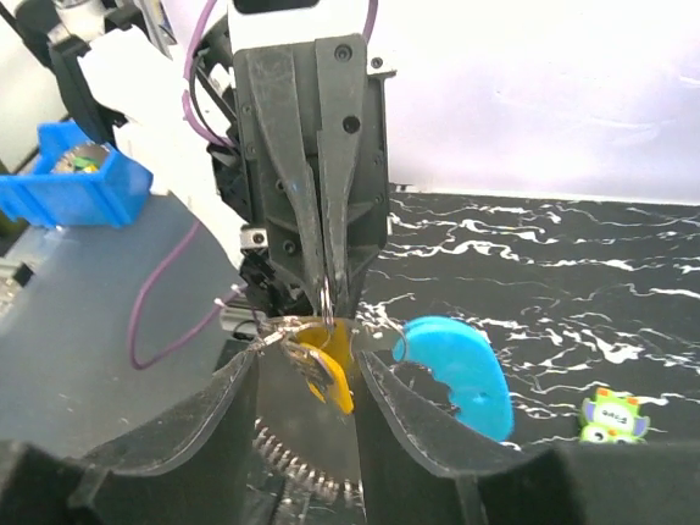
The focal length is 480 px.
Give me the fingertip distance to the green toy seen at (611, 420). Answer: 42 cm
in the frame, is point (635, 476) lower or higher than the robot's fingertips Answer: lower
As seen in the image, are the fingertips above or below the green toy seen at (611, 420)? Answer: above
